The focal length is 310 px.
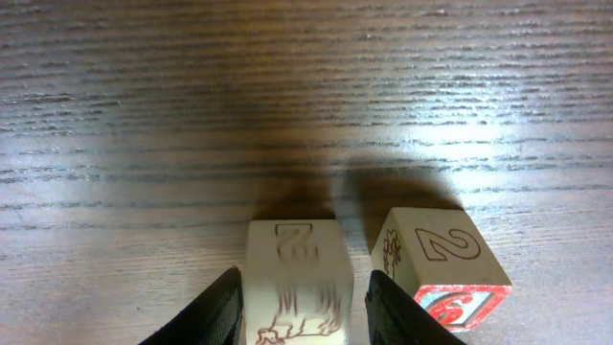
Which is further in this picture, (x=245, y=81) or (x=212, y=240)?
(x=212, y=240)

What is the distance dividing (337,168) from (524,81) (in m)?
0.055

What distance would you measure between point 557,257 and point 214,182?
150 mm

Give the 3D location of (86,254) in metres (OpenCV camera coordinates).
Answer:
(-0.080, 0.030, 0.113)

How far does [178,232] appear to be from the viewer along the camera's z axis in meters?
0.109

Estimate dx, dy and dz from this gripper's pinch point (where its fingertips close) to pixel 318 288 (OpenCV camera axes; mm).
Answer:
(4, -3, -10)

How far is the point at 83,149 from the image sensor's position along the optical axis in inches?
3.37

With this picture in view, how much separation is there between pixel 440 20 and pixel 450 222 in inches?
2.55

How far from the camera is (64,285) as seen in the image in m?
0.124

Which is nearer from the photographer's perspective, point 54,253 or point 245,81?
point 245,81

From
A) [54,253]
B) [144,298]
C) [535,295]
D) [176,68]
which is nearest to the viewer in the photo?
[176,68]

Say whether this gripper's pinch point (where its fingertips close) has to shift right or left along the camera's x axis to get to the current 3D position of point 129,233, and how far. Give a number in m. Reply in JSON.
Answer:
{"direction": "left", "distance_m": 0.060}

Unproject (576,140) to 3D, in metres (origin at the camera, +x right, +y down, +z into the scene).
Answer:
(0.085, -0.010, 0.096)

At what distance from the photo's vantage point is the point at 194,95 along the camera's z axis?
0.256 feet

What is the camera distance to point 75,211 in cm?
10.0

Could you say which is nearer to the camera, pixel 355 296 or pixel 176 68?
pixel 176 68

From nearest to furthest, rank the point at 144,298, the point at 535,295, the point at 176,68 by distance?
the point at 176,68
the point at 144,298
the point at 535,295

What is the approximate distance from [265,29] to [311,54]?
1.2cm

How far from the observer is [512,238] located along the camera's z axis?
4.92 inches

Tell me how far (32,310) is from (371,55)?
0.565 feet

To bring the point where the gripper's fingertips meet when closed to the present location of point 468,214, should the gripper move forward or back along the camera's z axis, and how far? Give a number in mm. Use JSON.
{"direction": "forward", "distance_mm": 19}

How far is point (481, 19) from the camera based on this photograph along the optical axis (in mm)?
71

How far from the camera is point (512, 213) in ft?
0.378

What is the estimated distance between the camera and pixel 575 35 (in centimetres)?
7.5

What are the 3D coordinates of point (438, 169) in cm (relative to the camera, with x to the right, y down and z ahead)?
(4.3, -0.1, 9.9)

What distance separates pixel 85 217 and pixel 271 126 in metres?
0.071

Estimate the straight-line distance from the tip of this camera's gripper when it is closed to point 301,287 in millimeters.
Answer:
12
